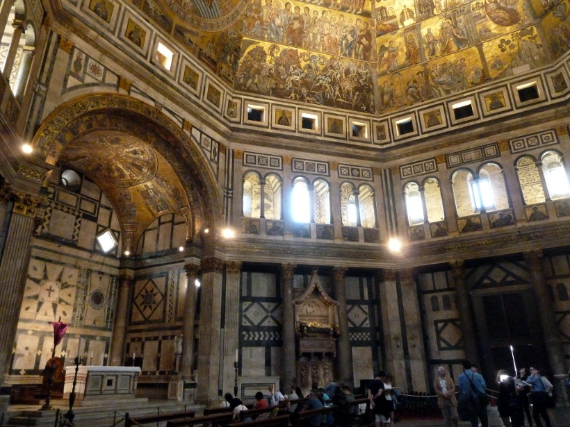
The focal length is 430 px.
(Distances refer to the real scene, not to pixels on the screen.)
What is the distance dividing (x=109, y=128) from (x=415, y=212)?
15555 millimetres

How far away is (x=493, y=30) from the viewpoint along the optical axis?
74.0ft

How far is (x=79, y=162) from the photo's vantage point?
19953mm

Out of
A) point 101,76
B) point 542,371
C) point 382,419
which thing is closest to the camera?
point 382,419

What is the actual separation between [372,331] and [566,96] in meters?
14.5

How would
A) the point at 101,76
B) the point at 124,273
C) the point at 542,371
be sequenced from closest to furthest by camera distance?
1. the point at 101,76
2. the point at 542,371
3. the point at 124,273

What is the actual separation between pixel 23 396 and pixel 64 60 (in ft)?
40.3

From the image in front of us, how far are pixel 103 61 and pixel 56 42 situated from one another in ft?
6.37

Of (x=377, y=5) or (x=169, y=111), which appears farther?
(x=377, y=5)

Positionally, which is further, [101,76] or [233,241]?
[233,241]

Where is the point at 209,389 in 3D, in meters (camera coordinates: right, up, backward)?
(-3.00, -7.01, -16.91)

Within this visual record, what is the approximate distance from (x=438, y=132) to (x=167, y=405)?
1818cm

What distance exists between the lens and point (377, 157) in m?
23.6

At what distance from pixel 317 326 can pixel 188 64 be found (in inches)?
527

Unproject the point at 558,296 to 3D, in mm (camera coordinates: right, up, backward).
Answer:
(12162, -3678, -18922)

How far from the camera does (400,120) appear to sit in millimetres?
23938

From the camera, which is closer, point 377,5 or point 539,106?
point 539,106

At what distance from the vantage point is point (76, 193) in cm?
2050

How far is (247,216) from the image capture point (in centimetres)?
2086

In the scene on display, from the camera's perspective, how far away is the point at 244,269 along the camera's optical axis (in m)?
20.5

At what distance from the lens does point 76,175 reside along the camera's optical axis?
20609 millimetres

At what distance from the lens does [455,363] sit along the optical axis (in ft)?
65.6

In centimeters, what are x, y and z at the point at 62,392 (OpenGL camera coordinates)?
(-905, -731, -1734)
